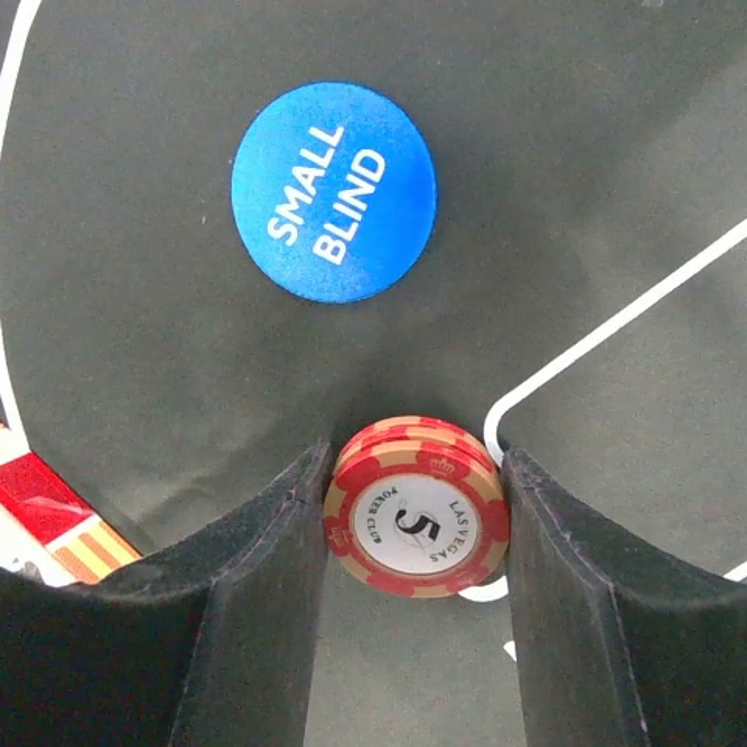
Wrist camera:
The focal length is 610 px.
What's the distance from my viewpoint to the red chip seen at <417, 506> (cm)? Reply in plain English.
Approximately 12.9 centimetres.
